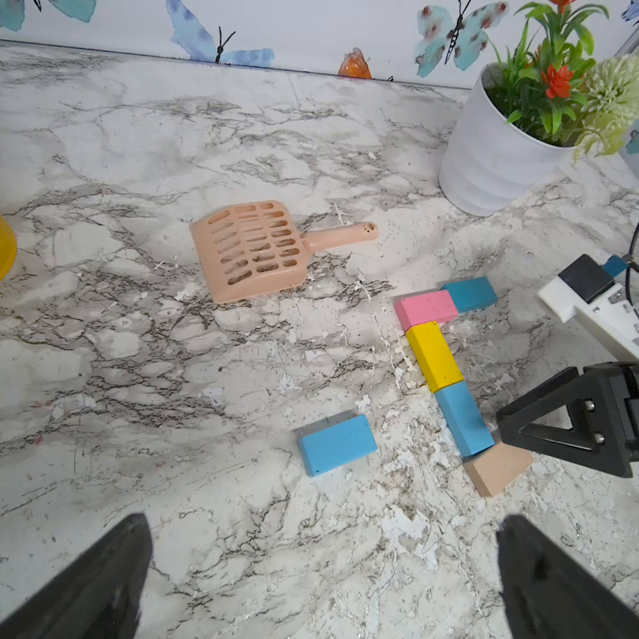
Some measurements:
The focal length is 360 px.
sideways move to the potted plant: Right 0.22 metres.
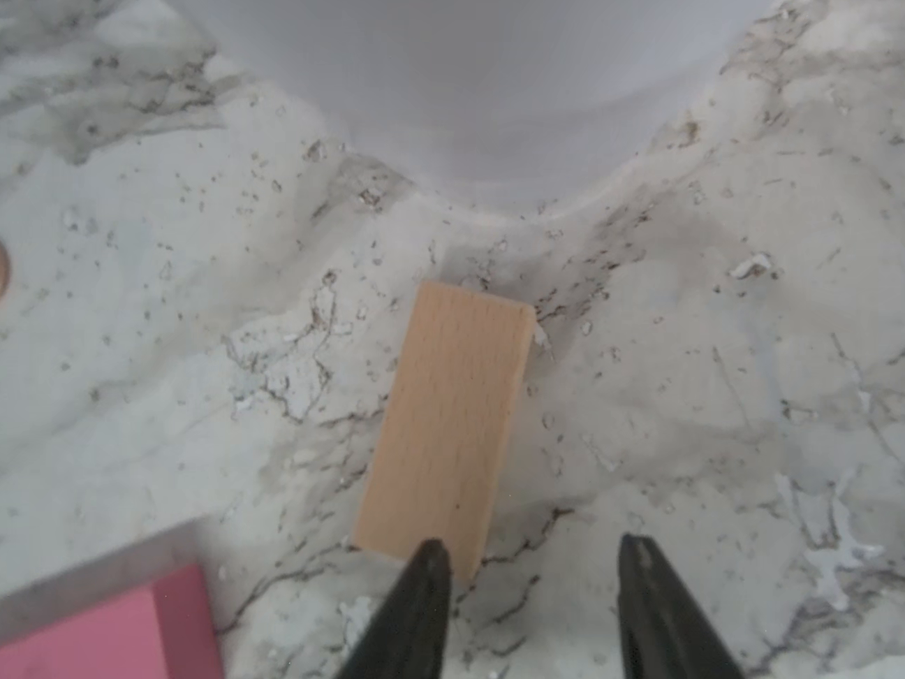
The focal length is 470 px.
sideways move to the pink block: Left 0.09 metres.
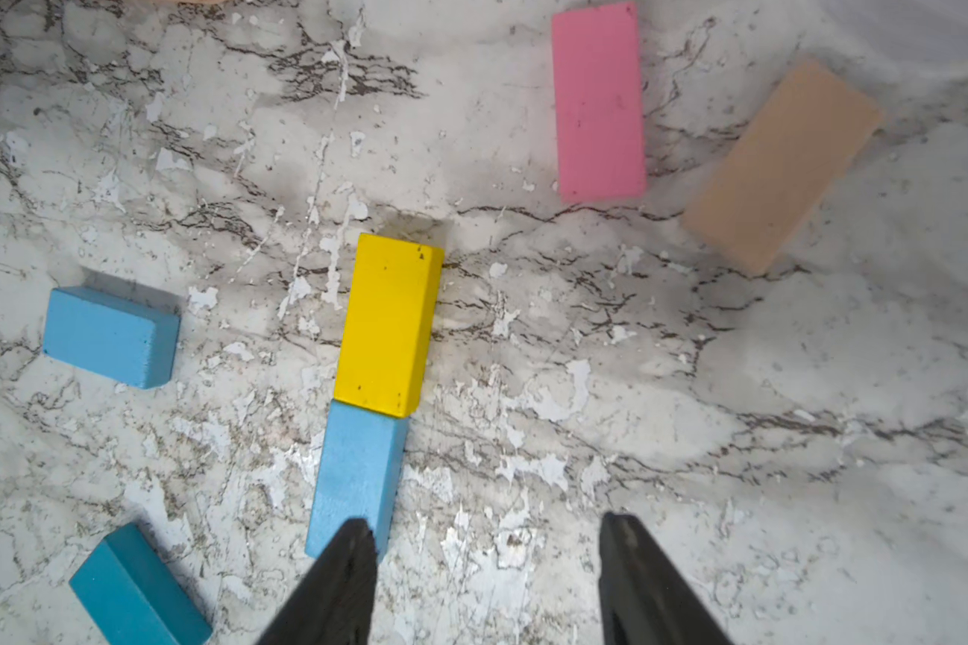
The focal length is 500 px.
sideways move to the tan block seen at <808, 132>: Right 0.10 metres.
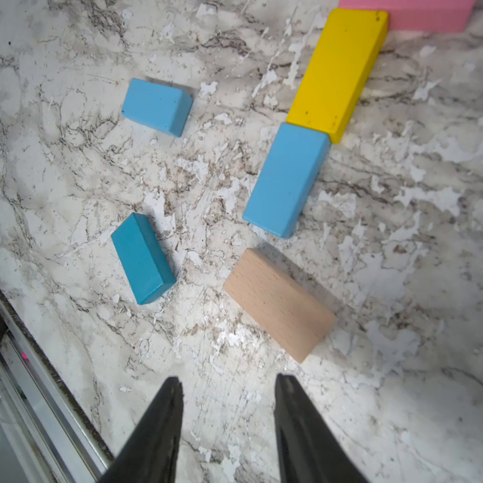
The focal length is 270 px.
sideways move to the pink block seen at <434, 17>: Right 0.10 metres.
